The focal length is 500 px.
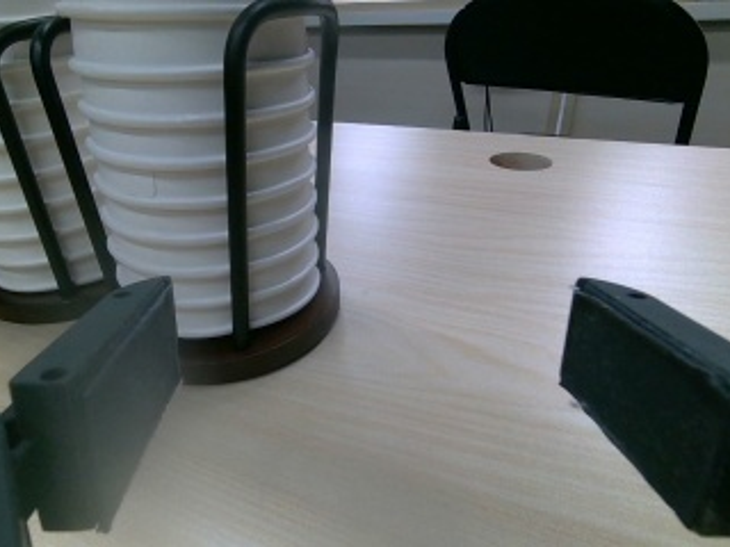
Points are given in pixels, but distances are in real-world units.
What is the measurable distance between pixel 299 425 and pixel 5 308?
16.2 cm

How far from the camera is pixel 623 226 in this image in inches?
12.16

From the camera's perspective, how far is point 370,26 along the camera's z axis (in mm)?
1503

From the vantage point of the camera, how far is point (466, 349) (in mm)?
210

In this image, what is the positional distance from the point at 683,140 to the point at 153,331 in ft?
3.311

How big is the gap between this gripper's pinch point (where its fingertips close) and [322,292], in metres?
0.115

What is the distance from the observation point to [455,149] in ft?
1.486

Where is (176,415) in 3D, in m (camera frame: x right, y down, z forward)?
(-0.069, 0.053, 0.177)

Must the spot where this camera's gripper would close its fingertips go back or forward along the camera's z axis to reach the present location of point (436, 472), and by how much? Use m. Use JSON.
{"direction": "forward", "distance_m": 0.045}

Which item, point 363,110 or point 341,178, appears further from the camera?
point 363,110

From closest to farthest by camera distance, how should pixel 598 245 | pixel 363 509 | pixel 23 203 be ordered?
pixel 363 509 → pixel 23 203 → pixel 598 245

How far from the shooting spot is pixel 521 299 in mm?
242

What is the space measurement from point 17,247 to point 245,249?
12.7cm

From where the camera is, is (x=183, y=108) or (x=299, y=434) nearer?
(x=183, y=108)

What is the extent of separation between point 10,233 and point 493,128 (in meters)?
1.448

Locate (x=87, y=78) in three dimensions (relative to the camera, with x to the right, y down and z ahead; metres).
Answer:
(-0.091, -0.064, 0.155)

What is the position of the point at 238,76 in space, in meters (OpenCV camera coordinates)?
(-0.037, -0.058, 0.143)

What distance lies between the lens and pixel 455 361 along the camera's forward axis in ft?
0.667

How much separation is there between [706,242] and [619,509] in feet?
0.664

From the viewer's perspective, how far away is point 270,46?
15.6 centimetres

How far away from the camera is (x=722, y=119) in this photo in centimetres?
129.9

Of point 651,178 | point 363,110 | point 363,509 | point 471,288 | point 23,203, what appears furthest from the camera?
point 363,110

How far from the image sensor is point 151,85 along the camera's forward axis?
0.146 metres

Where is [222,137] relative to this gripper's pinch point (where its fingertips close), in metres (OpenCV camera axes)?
(-0.046, -0.050, 0.045)

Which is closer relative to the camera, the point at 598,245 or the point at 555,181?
the point at 598,245

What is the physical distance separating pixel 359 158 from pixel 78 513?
0.393 m

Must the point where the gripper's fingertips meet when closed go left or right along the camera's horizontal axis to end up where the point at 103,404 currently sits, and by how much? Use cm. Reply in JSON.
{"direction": "left", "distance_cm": 3.7}
